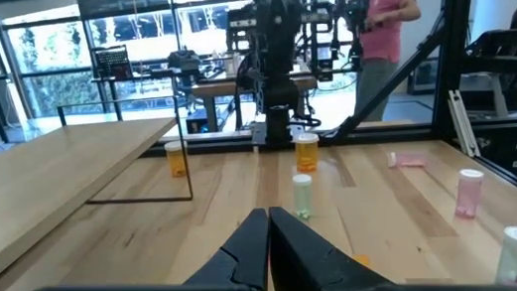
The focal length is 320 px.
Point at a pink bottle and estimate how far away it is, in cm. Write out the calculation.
Pixel: (469, 183)
Endpoints: (466, 218), (472, 169)
Apparent size = sqrt((472 - 466)^2 + (218 - 169)^2) = 49 px
Actual size ≈ 6.7 cm
Depth = focal length * actual size / apparent size = 320 * 6.7 / 49 = 43.8 cm
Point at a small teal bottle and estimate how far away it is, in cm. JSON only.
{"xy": [303, 181], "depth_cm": 47.3}
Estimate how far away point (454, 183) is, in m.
0.52
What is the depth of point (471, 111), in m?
2.06
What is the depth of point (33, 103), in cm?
413.6
